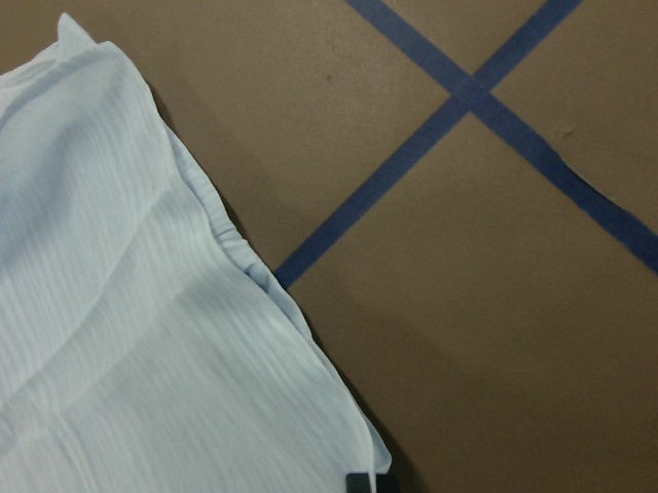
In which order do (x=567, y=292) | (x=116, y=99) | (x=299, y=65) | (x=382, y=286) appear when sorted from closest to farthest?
1. (x=567, y=292)
2. (x=382, y=286)
3. (x=299, y=65)
4. (x=116, y=99)

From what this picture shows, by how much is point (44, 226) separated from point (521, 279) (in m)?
0.242

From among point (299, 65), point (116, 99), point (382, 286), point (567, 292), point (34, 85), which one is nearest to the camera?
point (567, 292)

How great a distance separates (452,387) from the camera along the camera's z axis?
0.580 feet

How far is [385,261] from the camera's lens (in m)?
0.192

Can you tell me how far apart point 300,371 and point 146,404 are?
7.9 cm

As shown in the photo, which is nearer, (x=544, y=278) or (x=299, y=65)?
(x=544, y=278)

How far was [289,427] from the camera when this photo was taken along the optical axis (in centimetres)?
19.2

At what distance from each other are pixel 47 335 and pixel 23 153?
0.107 metres

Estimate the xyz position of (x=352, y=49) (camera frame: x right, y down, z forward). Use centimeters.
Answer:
(1.0, -8.6, 20.9)

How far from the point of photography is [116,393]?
222 mm

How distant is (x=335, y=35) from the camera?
213 millimetres

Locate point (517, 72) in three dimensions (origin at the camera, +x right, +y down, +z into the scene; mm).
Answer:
(72, -67, 183)

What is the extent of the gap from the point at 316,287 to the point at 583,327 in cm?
10.1

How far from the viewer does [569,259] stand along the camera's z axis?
0.168 m

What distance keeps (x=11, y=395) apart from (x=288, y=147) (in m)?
0.197

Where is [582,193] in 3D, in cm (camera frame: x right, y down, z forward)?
(9.0, -1.8, 17.0)

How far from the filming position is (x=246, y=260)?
19.5 cm

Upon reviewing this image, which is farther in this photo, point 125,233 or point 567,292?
point 125,233

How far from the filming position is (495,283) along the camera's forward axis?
0.176m

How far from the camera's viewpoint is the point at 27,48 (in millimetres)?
286

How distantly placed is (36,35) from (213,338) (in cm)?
22.3

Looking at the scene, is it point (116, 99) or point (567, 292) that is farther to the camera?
point (116, 99)
